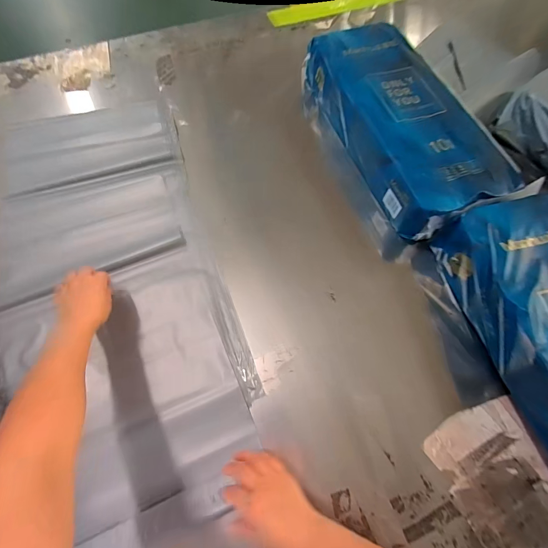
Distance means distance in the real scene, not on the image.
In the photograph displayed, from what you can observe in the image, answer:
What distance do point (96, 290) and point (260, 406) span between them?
319mm

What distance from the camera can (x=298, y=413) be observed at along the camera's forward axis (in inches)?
20.98

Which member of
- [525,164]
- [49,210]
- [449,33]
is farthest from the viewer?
[449,33]

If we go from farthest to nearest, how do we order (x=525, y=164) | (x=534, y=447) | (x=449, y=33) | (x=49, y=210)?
(x=449, y=33) → (x=525, y=164) → (x=49, y=210) → (x=534, y=447)

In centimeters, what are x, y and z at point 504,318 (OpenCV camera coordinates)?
(37.0, 7.1, 50.5)

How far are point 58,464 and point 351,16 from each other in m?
1.208

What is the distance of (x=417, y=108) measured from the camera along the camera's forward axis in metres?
0.643

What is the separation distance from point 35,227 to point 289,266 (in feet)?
1.646

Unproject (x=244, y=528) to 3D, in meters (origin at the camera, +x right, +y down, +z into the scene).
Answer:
(-0.037, 0.313, 0.386)

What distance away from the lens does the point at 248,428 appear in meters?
0.510

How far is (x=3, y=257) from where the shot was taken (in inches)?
22.39

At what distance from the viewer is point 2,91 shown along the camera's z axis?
777mm

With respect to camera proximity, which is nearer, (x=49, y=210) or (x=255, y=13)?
(x=49, y=210)

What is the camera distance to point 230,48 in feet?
2.837

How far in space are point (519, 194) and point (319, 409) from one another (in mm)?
530

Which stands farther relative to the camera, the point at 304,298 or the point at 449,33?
the point at 449,33

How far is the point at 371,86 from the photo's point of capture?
2.193 feet

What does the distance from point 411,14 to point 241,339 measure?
3.582 feet

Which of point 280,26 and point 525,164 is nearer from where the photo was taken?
point 525,164

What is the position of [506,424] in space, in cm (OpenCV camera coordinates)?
(38.6, 25.1, 52.2)

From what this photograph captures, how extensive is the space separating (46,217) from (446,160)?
2.551 ft

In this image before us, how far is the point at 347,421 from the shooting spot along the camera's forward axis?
532 mm

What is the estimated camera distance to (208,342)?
1.826ft
